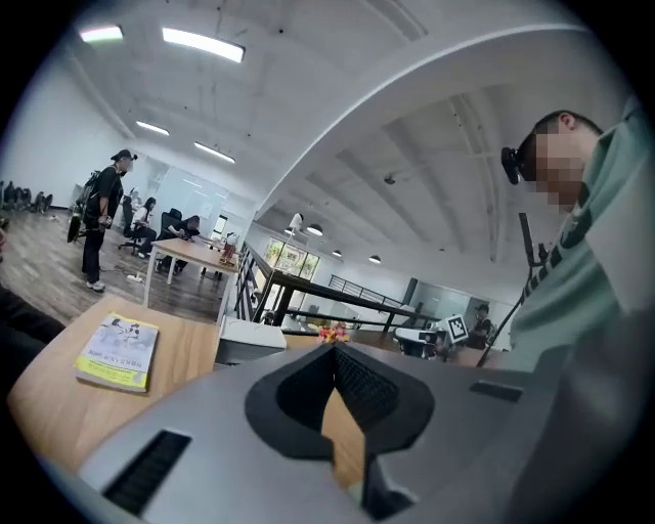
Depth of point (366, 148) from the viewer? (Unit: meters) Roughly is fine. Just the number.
2.64
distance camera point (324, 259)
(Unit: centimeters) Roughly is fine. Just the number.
741
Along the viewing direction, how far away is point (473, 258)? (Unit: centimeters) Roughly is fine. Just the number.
440
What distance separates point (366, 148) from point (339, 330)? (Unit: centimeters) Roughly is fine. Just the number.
338
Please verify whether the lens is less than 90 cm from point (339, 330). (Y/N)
Y
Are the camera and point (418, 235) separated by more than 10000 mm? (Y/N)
N
